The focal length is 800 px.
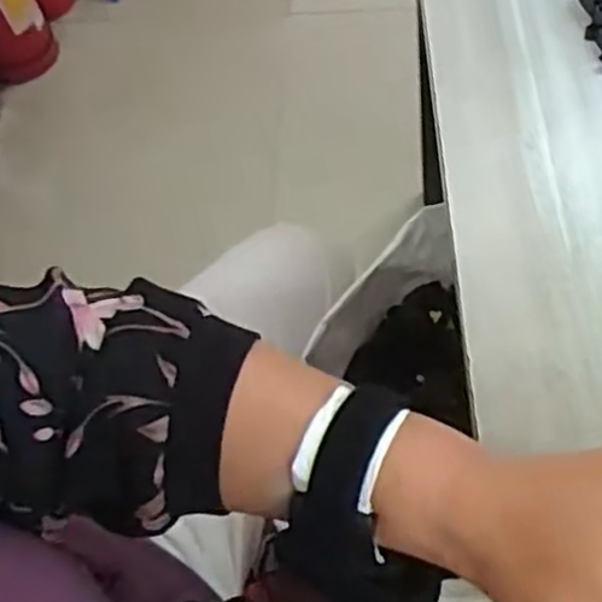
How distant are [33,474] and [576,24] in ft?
1.196

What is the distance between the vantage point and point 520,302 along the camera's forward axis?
0.384 m

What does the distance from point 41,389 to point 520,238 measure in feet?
0.747

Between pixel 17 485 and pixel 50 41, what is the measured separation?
1.334 metres

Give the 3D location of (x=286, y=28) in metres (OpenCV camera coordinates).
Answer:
(-0.029, -0.523, 1.477)

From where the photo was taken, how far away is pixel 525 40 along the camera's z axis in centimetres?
44.4

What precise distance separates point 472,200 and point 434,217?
7.44 inches

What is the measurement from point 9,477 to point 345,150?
1194mm

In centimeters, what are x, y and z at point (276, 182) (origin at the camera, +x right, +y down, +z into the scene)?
(-4.2, -22.4, 148.2)

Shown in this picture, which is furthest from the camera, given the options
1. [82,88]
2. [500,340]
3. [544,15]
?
[82,88]

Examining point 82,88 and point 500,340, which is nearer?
point 500,340

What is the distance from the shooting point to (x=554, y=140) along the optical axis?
418 millimetres

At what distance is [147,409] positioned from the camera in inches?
13.16

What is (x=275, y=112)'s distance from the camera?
149.0 cm

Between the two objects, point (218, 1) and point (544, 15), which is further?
point (218, 1)

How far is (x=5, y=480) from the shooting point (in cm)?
31.8

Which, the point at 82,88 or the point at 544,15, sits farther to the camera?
the point at 82,88

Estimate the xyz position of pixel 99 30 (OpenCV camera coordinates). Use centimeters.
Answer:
(-38.4, -52.3, 152.5)

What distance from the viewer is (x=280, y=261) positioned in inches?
26.77

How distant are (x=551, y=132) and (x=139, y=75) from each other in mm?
1235

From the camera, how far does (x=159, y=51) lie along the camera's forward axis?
5.007ft

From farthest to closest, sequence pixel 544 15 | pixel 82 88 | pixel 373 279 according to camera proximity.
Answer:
pixel 82 88 > pixel 373 279 > pixel 544 15

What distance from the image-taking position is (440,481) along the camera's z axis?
304 mm
